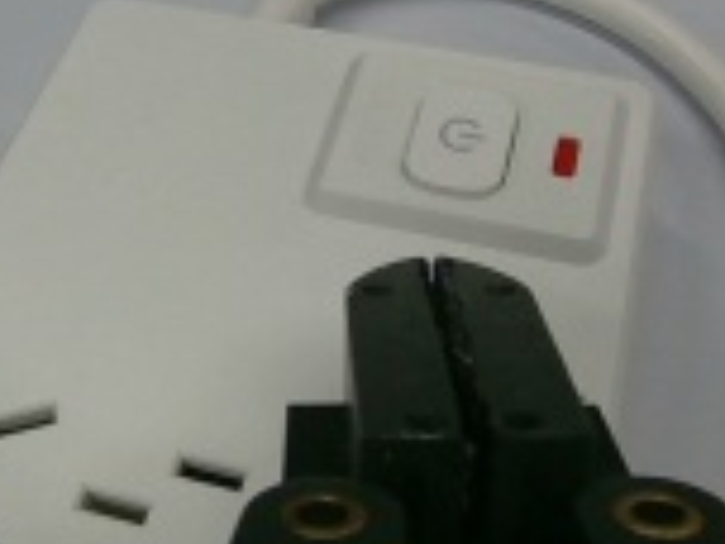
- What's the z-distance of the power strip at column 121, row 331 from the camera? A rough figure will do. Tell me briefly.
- Roughly 124 millimetres from the viewpoint.
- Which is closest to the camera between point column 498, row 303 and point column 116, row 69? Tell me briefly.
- Point column 498, row 303 sits closer.
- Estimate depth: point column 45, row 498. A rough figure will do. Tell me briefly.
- Point column 45, row 498 sits about 113 millimetres away.
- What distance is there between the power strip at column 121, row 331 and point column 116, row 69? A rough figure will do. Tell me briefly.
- 44 millimetres
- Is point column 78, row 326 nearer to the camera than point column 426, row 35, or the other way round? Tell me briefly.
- I'd say point column 78, row 326.
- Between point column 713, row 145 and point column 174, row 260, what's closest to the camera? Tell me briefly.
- It looks like point column 174, row 260 is nearer.
